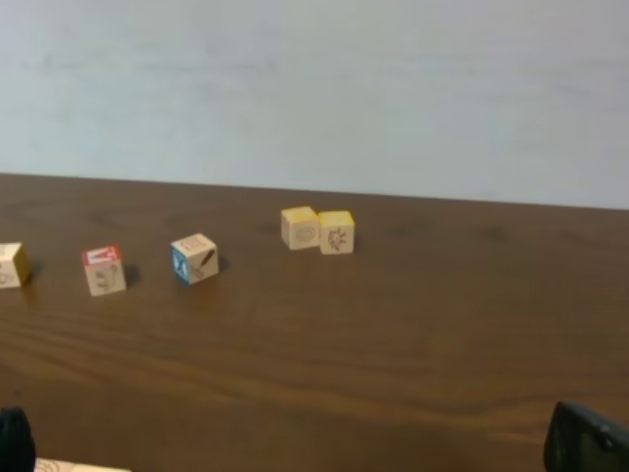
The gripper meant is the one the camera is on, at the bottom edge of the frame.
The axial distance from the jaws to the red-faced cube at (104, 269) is 31.0 centimeters.
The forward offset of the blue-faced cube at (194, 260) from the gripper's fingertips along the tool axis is 32.1 centimeters.
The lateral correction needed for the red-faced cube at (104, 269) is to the left.
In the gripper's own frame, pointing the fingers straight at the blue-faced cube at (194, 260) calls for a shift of 7.2 centimeters to the left and 10.9 centimeters down.
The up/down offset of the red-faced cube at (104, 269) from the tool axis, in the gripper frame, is 11.3 centimeters down.
